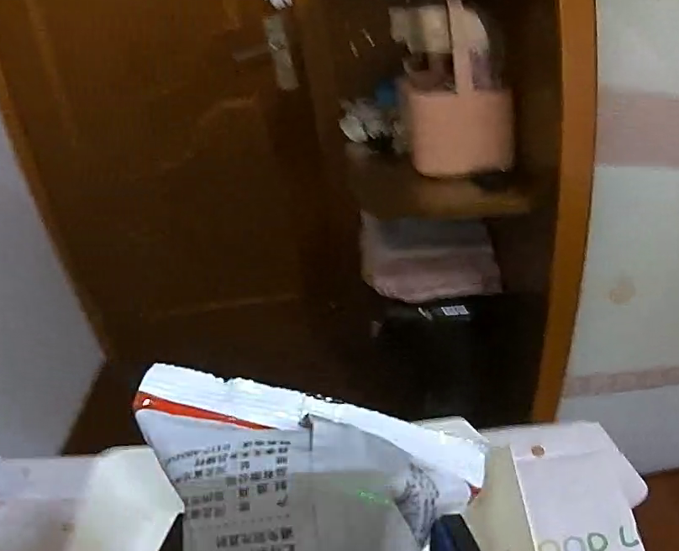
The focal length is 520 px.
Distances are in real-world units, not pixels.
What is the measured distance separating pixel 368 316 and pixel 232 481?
149.8 centimetres

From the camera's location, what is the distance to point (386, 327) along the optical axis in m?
1.12

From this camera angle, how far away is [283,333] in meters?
1.63

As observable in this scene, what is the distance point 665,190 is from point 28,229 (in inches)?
60.24

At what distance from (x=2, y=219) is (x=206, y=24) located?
73.8cm

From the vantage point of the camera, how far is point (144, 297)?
1554 mm

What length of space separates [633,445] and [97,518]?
110.6 centimetres

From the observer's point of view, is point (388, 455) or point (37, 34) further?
point (37, 34)

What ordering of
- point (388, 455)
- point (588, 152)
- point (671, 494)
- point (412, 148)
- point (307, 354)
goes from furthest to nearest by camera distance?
point (307, 354)
point (671, 494)
point (412, 148)
point (588, 152)
point (388, 455)

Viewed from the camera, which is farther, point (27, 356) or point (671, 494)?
point (27, 356)

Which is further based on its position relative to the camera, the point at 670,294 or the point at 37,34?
the point at 37,34

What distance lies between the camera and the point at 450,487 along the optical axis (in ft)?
0.36

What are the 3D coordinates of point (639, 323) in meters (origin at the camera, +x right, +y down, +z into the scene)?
(0.544, 0.060, 0.818)

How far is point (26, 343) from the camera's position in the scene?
1224mm

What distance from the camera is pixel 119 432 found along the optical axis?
1453 mm

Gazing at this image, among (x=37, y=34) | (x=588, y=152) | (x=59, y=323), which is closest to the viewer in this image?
(x=588, y=152)

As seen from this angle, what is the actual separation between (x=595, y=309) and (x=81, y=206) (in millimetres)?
1355

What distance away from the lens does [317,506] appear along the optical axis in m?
0.09

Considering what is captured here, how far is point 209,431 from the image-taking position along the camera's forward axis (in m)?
0.10

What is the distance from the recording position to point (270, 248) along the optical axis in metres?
1.47

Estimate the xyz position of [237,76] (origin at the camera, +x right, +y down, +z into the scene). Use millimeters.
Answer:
(-247, -515, 1223)

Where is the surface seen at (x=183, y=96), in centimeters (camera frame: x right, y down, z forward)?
(-39.1, -48.3, 124.3)

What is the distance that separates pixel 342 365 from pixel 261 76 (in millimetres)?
868
